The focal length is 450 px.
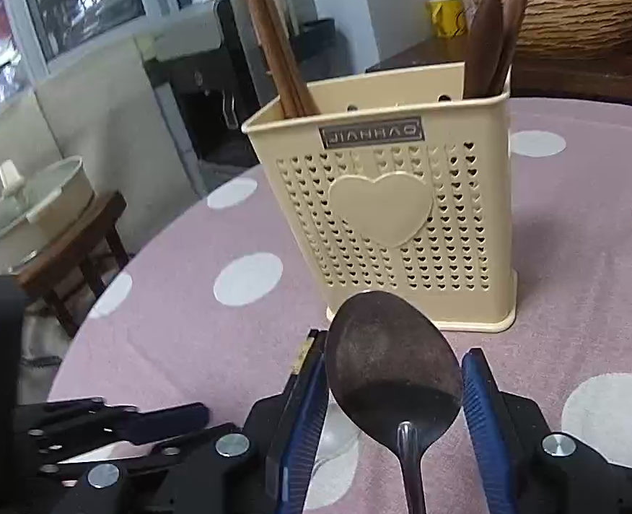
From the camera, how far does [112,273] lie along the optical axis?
71.8 centimetres

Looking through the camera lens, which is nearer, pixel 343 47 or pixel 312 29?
pixel 312 29

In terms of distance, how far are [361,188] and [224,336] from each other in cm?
18.1

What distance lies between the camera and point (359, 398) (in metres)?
0.110

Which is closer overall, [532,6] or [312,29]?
[532,6]

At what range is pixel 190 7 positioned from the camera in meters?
0.864

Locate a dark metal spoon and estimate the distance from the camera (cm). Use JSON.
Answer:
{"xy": [395, 361], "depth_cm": 11.1}

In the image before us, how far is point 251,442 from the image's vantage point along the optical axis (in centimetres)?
8.2

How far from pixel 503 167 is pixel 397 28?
3.012 ft

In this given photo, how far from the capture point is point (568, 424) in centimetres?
19.6

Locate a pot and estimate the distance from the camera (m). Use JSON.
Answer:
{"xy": [41, 224], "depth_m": 0.607}

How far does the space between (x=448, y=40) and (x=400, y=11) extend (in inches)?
5.68

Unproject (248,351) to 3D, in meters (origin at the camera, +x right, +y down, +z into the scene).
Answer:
(-0.052, 0.070, 0.324)

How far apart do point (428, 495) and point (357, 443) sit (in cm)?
5.2

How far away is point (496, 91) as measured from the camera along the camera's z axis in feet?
0.577

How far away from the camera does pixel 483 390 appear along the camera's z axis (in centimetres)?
9.5

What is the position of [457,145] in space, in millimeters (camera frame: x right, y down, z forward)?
(64, -52, 193)

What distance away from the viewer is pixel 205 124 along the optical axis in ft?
3.662
